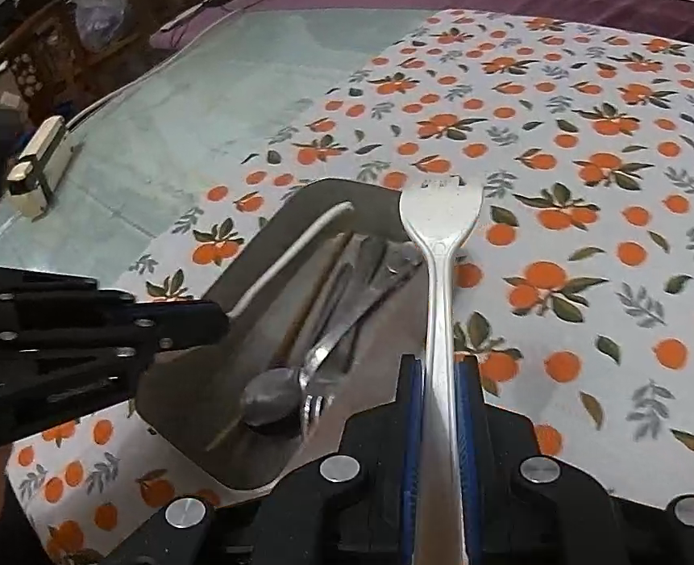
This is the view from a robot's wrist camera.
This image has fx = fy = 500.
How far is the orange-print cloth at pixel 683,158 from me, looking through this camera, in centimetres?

34.0 cm

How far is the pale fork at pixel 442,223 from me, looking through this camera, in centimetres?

17.2 cm

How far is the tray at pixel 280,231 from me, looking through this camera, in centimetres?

35.1 cm

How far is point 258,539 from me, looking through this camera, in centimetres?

6.6 cm

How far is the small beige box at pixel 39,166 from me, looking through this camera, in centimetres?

59.4 cm

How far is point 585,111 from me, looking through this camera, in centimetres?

41.7 cm

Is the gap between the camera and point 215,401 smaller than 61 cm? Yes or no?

yes

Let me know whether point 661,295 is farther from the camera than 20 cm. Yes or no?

yes

